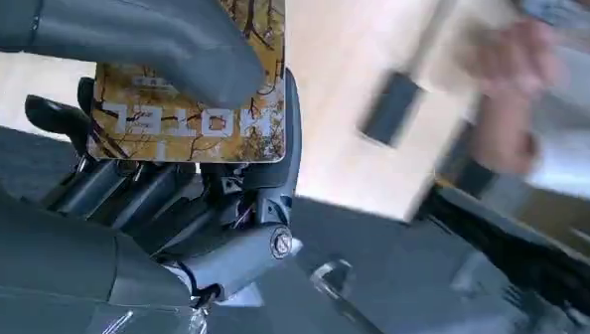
Measured in 3D, the distance from the spot at pixel column 400, row 115 to the spot at pixel column 481, row 23 is 16.3 cm.
The depth of the spot at pixel column 504, row 15 is 53.4 cm.
The distance from the camera to the spot at pixel column 400, row 115 is 45.4 cm.
A straight line from the spot at pixel column 343, row 119 to the spot at pixel column 334, row 25 would be 9.7 cm long.
